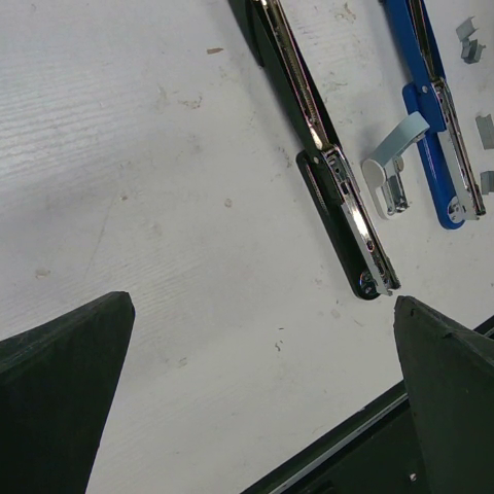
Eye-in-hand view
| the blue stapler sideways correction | Right: 18.0 centimeters |
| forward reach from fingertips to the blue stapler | 24.0 centimeters |
